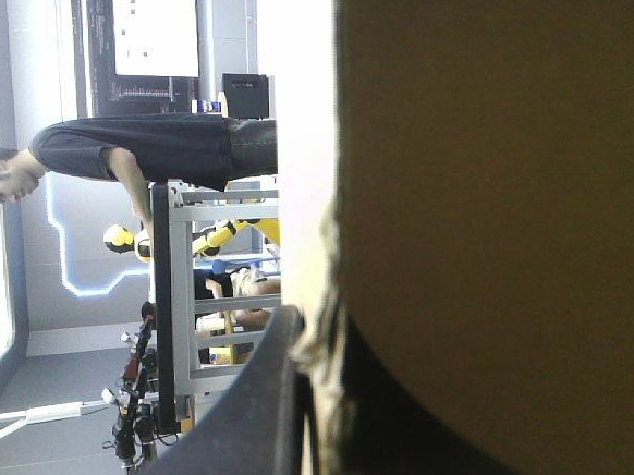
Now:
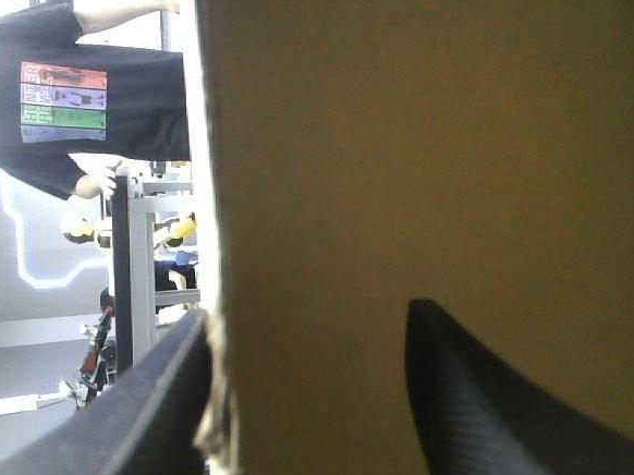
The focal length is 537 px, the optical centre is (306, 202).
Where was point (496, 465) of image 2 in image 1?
on the gripper
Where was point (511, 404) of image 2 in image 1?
on the gripper
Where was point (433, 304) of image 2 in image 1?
on the gripper
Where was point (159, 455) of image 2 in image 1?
on the gripper
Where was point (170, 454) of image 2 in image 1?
on the gripper
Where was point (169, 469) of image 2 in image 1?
on the gripper
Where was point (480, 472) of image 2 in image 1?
on the gripper
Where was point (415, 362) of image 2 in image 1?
on the gripper
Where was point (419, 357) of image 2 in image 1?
on the gripper
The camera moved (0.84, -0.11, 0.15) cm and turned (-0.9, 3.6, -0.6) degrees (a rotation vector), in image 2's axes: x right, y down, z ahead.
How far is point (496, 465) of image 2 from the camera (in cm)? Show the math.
Same point in image 1: it moves with the camera, so can't triangulate
Depth ≈ 6.8 cm
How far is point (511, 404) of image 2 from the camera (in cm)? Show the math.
Same point in image 1: it moves with the camera, so can't triangulate
Depth ≈ 7.6 cm
